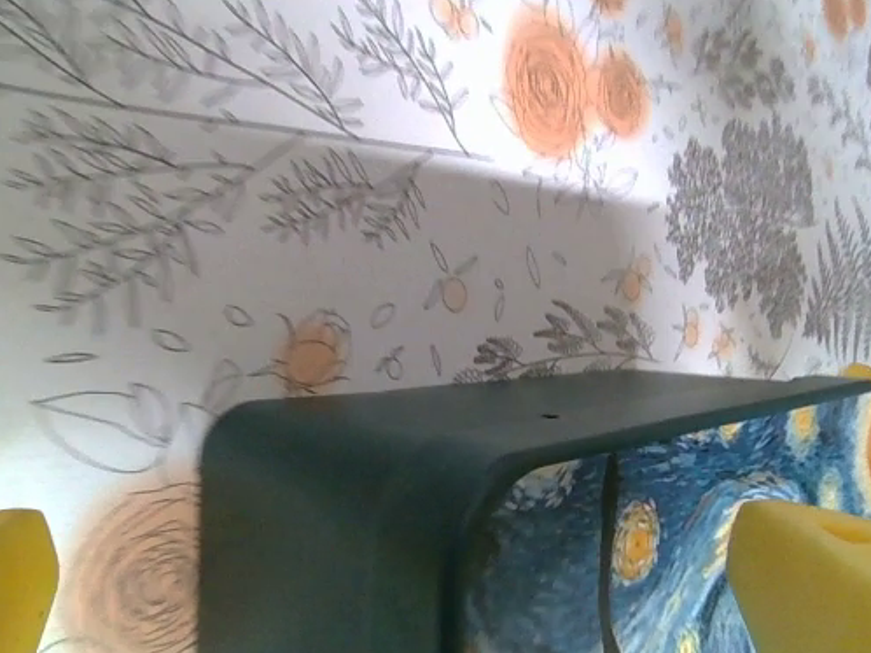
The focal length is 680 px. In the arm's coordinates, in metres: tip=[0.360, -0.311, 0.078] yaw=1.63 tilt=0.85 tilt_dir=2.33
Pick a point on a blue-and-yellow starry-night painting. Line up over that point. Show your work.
Blue-and-yellow starry-night painting: at (537, 634)
Spot straight below the gripper: (391, 535)
Gap right in the image ≈ 0.012 m
Gap up in the image ≈ -0.012 m
Image right, in the arm's axes = (cos(yaw), sin(yaw)) = (cos(1.63), sin(1.63)) = (-0.059, 0.998)
Image up, in the arm's axes = (-sin(yaw), cos(yaw)) = (-0.998, -0.059)
Move = gap right × image right + gap up × image up = 0.012 × (-0.059, 0.998) + (-0.012) × (-0.998, -0.059) = (0.011, 0.013) m
Goal = tip + move = (0.360, -0.311) + (0.011, 0.013) = (0.371, -0.298) m
Distance to move = √(0.011² + 0.013²) = 0.017 m
Already lined up (within 0.02 m)? 0.017 < 0.02, so yes
